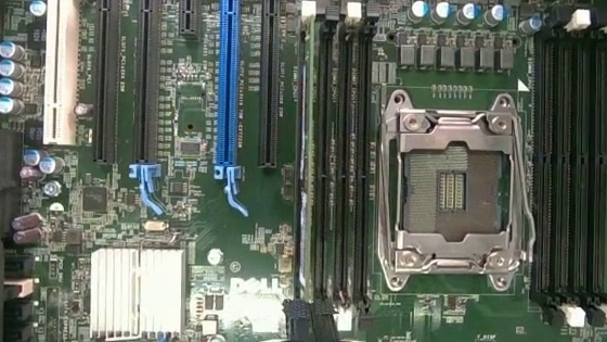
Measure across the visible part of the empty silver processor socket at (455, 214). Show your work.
Physical size ≈ 8.2 cm
Edges: (455, 111), (455, 273)
Apparent size = 273 - 111 = 162 px
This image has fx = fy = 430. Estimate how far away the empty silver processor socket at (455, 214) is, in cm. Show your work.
Depth = focal length × physical size / apparent size = 430 × 8.2 / 162 = 21.8 cm
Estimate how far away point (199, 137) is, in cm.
21.7
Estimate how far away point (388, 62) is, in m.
0.221
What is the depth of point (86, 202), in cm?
21.4
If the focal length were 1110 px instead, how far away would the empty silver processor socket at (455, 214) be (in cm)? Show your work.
Depth = focal length × physical size / apparent size = 1110 × 8.2 / 162 = 56.2 cm
